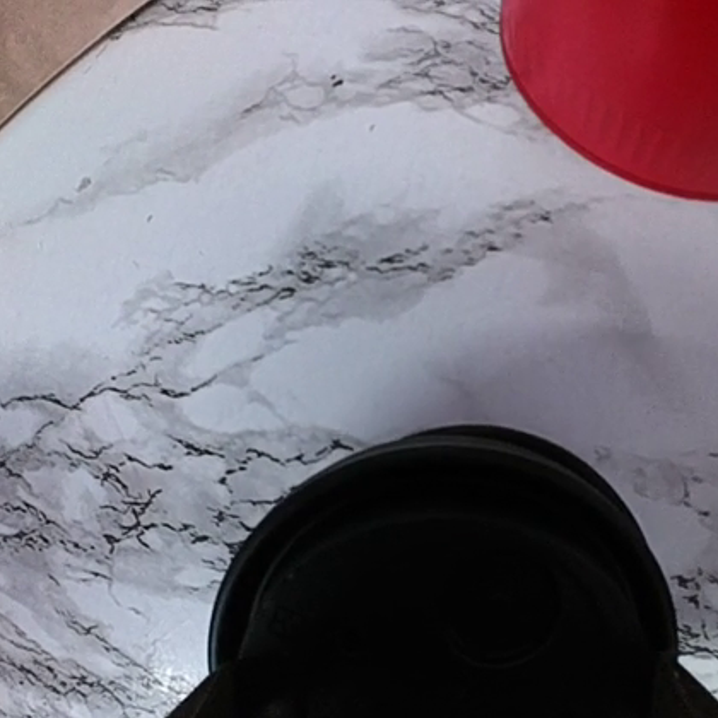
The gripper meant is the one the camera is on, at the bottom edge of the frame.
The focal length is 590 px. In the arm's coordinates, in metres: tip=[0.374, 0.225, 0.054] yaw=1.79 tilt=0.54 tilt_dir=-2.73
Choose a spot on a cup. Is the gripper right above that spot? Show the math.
Cup: pixel (703, 98)
Spot straight below the gripper: (443, 700)
Gap right in the image ~ 0.052 m
Gap up in the image ~ 0.109 m
Image right, in the arm's axes = (cos(yaw), sin(yaw)) = (cos(1.79), sin(1.79)) = (-0.217, 0.976)
Image up, in the arm's axes = (-sin(yaw), cos(yaw)) = (-0.976, -0.217)
Move = gap right * image right + gap up * image up = 0.052 * (-0.217, 0.976) + 0.109 * (-0.976, -0.217) = (-0.118, 0.027) m
Target = tip + move = (0.374, 0.225) + (-0.118, 0.027) = (0.256, 0.252) m
Length of the move = sqrt((-0.118)**2 + 0.027**2) = 0.121 m
Lined up (within 0.02 m)? 0.121 >= 0.02, so no
